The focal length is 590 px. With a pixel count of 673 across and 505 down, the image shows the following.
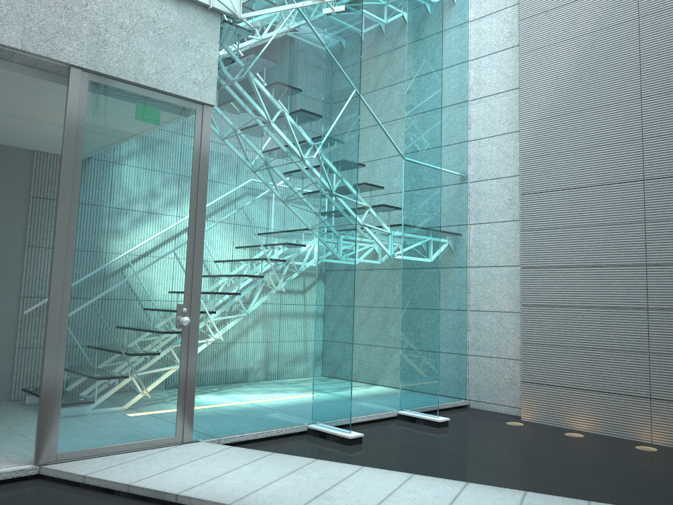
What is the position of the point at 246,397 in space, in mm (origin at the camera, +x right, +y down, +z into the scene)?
(-573, 924, 3823)

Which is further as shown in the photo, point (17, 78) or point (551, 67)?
point (551, 67)

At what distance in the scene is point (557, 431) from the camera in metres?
4.51

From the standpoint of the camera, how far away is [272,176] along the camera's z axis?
13.2 feet

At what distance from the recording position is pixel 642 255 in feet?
14.1

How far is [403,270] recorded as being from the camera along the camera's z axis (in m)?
4.92

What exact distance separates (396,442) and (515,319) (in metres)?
1.81

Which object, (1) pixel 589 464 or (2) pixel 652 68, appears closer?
(1) pixel 589 464

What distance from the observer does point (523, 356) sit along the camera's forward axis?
194 inches

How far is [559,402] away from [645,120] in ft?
7.29

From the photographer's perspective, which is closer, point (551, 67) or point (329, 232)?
point (329, 232)

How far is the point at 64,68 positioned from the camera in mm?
3157

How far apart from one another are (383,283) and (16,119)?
2.89 meters

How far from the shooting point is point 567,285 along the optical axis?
15.4 feet

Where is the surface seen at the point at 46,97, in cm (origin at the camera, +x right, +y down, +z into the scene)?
(-173, -93, 351)

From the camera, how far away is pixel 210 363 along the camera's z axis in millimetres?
3650

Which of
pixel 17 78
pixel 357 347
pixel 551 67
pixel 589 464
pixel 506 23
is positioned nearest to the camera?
pixel 17 78

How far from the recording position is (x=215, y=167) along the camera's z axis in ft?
12.2

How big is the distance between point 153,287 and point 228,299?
0.51 meters

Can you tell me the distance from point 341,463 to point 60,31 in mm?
2704

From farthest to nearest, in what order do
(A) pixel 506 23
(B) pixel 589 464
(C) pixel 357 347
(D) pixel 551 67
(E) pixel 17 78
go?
(A) pixel 506 23
(D) pixel 551 67
(C) pixel 357 347
(B) pixel 589 464
(E) pixel 17 78

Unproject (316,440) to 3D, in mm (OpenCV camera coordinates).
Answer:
(-132, 1232, 3947)

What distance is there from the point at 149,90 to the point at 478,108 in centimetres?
332
